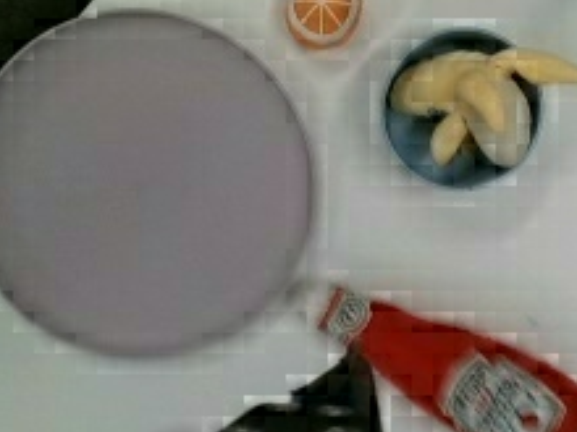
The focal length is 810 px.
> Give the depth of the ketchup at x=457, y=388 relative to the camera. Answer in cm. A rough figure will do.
The ketchup at x=457, y=388 sits about 52 cm away.
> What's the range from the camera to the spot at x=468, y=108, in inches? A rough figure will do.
Maybe 21 in.
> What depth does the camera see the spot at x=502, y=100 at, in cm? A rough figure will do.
I'd estimate 53 cm.
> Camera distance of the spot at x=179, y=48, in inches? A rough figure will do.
Approximately 22 in.
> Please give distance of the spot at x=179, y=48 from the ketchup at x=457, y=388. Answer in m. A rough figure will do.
Around 0.30 m.
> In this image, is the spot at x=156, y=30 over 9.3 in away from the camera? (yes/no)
Yes
